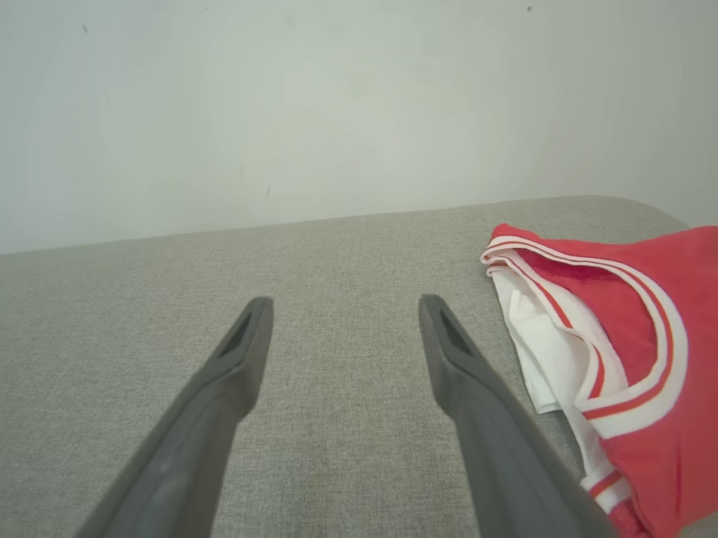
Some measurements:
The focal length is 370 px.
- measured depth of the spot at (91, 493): 17 cm
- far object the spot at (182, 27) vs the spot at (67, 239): the spot at (67, 239)
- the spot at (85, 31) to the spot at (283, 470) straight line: 61 cm
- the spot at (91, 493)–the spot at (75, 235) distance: 59 cm
